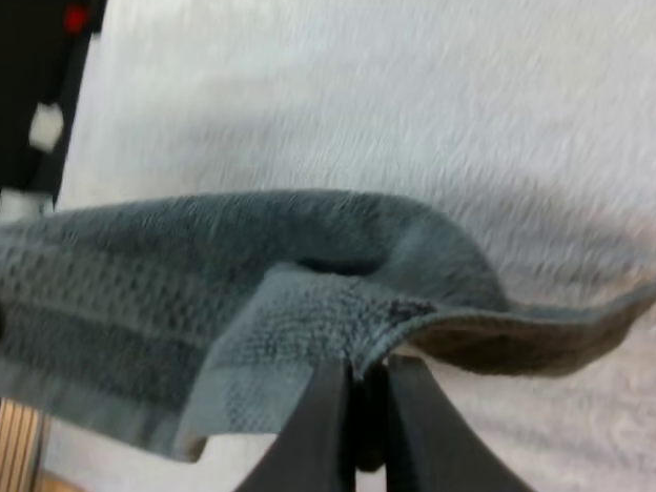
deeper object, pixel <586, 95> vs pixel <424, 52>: pixel <424, 52>
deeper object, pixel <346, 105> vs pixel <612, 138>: pixel <346, 105>
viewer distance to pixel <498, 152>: 13.4 inches
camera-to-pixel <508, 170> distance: 13.2 inches
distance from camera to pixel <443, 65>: 14.6 inches
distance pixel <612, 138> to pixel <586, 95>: 1.1 inches
